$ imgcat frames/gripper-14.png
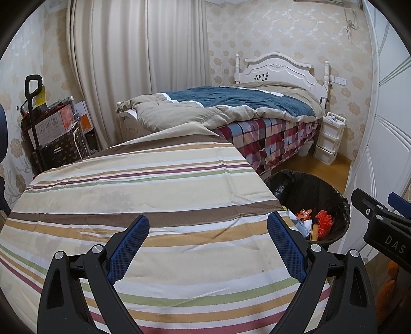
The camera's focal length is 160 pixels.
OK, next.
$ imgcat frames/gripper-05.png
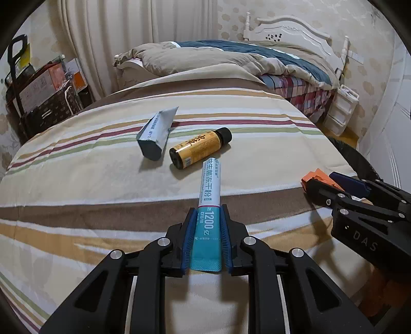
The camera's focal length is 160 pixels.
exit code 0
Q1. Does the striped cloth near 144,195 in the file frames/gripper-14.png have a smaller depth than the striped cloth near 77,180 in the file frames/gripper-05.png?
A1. No.

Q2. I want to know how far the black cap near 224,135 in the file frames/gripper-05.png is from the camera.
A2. 16.7 cm.

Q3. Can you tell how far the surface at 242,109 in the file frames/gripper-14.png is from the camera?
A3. 65.8 cm.

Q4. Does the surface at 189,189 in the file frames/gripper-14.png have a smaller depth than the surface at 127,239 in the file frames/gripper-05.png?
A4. No.

